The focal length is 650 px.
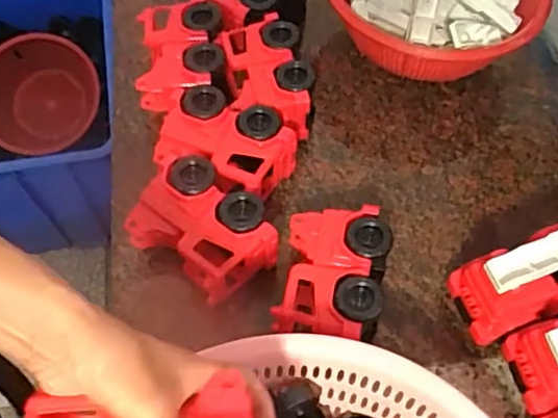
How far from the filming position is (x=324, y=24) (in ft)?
3.260

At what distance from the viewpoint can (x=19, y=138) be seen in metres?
1.626

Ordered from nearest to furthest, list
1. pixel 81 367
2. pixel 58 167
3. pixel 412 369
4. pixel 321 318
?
pixel 81 367, pixel 412 369, pixel 321 318, pixel 58 167

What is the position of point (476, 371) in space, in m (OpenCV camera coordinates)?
(0.205, 0.169, 0.663)

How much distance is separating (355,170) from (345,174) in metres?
0.015

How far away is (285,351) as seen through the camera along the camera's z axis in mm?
531

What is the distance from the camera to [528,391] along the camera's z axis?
0.620 meters

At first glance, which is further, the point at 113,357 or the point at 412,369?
the point at 412,369

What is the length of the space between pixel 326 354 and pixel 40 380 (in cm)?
23.8

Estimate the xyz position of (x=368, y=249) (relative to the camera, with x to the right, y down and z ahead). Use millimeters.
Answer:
(89, 40, 645)

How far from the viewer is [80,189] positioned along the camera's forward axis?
120.8cm

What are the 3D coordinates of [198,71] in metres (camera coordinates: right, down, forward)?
(-0.095, -0.163, 0.769)

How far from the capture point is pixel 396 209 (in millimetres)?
768

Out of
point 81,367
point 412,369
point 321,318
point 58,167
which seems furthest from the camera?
point 58,167

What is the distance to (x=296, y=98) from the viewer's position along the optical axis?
758mm

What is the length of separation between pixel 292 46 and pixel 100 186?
538mm

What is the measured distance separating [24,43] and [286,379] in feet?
3.996

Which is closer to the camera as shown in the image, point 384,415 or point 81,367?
point 81,367

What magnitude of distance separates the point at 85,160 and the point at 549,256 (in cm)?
83.5

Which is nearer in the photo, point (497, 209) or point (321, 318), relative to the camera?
point (321, 318)

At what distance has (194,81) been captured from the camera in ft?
2.504

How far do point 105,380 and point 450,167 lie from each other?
56.8 centimetres

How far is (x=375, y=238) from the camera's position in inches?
25.69
